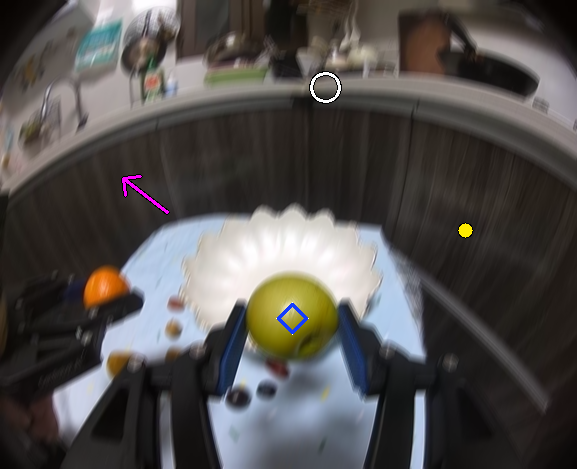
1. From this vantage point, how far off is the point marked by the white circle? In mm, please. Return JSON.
{"estimate_mm": 459}
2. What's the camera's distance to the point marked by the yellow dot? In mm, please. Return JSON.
{"estimate_mm": 299}
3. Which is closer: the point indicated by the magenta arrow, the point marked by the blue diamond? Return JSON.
{"estimate": "point marked by the blue diamond"}
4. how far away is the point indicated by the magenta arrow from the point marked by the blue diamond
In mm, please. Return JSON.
{"estimate_mm": 619}
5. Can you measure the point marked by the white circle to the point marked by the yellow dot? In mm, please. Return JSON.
{"estimate_mm": 470}
